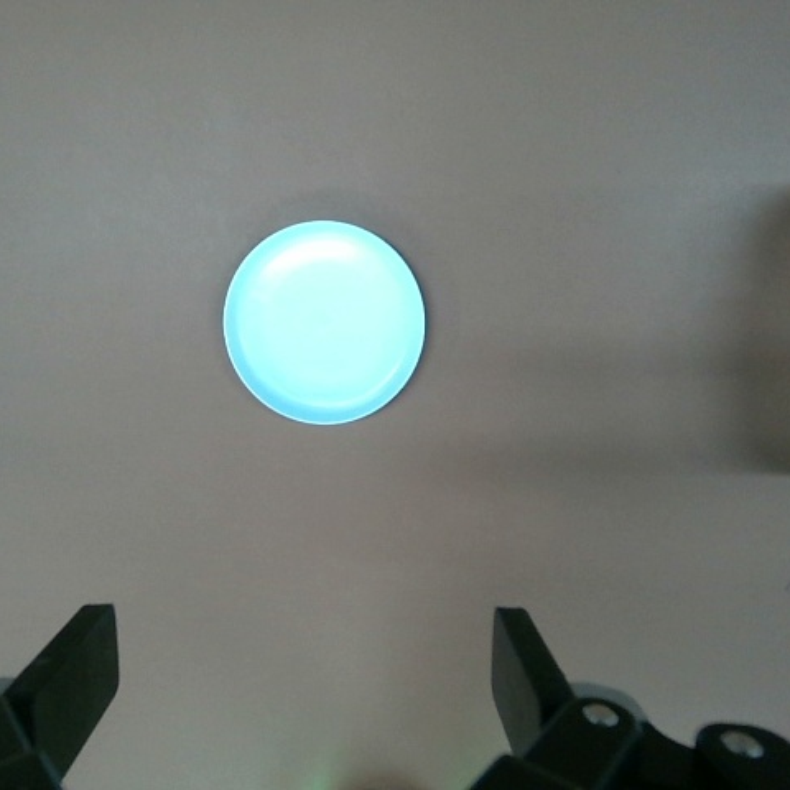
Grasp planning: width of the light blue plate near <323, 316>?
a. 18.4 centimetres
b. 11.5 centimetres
a
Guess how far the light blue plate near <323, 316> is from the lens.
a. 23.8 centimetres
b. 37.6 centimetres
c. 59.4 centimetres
c
